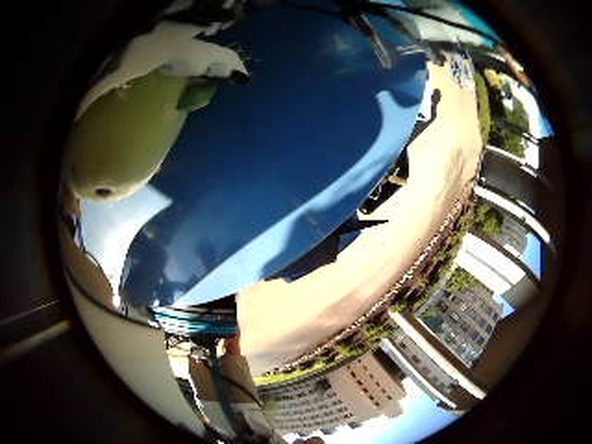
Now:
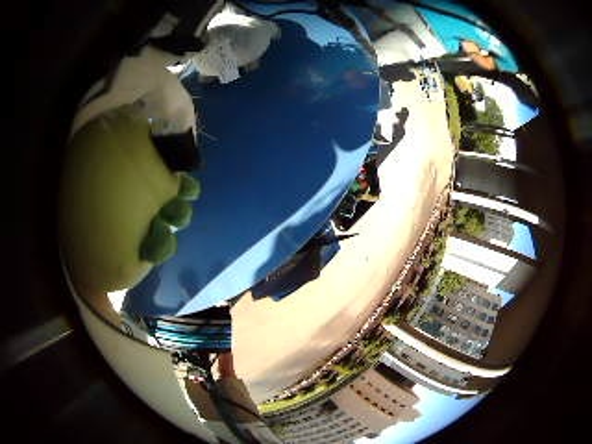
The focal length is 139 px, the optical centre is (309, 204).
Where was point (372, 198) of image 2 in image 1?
[400, 181]
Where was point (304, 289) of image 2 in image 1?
[317, 272]
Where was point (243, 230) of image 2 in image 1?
[244, 214]
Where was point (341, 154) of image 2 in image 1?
[388, 116]
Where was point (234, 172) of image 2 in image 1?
[229, 126]
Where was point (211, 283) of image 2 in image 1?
[207, 278]
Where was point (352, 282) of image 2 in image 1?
[366, 265]
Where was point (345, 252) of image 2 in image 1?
[363, 235]
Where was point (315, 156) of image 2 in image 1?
[355, 111]
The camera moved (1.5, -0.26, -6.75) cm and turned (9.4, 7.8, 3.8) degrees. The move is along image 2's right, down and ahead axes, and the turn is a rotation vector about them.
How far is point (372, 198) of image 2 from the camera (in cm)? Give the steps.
Same point in image 1: (400, 181)
Lens distortion: too large to triangulate
Depth by eye ≈ 107.5 cm
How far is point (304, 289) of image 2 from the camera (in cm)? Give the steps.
Same point in image 1: (317, 272)
Lens distortion: too large to triangulate
Depth by eye ≈ 131.6 cm
